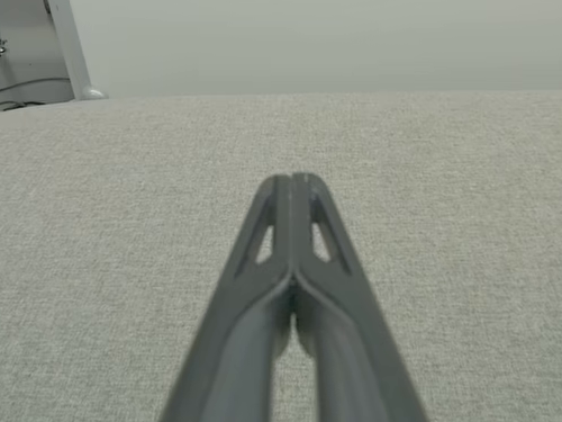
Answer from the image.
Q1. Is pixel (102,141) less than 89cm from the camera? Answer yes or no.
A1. Yes.

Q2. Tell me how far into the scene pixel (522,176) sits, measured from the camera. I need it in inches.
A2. Around 13.4in.

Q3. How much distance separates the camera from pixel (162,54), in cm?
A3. Around 70.4cm.

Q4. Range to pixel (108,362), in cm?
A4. Around 25.8cm.

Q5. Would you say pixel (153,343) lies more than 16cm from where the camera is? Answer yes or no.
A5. Yes.

